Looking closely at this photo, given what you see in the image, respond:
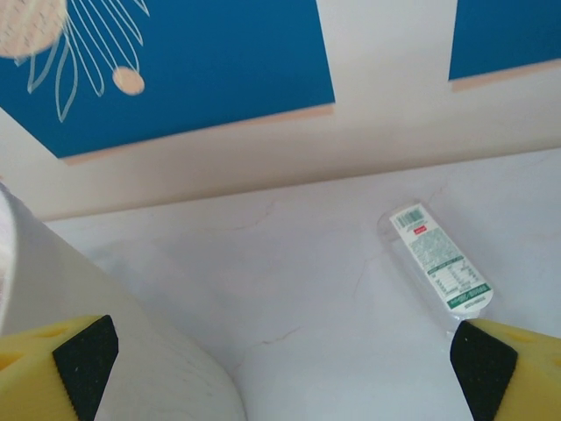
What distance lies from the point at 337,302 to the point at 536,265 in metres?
0.211

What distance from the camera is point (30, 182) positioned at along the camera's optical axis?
563 mm

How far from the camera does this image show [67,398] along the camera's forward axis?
0.076 m

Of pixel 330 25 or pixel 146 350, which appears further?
pixel 330 25

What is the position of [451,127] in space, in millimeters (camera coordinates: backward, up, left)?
(-424, 103, -215)

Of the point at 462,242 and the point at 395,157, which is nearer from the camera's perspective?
the point at 462,242

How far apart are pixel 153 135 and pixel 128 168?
0.091 m

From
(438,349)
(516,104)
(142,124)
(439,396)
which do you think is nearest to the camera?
(439,396)

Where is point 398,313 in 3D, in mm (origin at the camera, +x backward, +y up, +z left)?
(-370, -111, -129)

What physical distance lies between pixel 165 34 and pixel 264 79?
0.112m

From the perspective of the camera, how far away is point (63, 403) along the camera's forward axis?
0.244ft

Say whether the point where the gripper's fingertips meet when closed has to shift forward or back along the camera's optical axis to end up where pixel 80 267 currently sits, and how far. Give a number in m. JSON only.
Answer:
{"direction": "forward", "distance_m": 0.094}

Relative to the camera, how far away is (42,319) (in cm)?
14.2

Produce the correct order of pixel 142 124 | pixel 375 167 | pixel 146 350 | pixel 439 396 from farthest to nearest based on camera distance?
pixel 375 167 → pixel 142 124 → pixel 439 396 → pixel 146 350

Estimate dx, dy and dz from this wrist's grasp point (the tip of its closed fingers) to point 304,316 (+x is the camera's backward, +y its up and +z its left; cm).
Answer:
(-30.5, -8.9, -2.9)

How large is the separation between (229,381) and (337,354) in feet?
0.386

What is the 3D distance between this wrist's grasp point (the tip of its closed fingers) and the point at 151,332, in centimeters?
16.8

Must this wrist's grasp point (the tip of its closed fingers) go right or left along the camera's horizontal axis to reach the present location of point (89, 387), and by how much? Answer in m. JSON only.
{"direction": "left", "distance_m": 0.048}

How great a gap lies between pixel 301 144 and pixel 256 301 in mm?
212

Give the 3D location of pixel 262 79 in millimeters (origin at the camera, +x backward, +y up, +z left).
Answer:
(-387, 148, 18)

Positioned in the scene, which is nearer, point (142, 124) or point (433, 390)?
point (433, 390)

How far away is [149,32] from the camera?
0.351m

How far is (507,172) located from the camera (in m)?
0.429

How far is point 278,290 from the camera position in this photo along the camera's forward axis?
427 millimetres

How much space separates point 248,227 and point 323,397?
241 mm

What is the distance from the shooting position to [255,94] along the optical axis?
15.89 inches

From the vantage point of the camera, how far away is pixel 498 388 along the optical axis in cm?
7.6
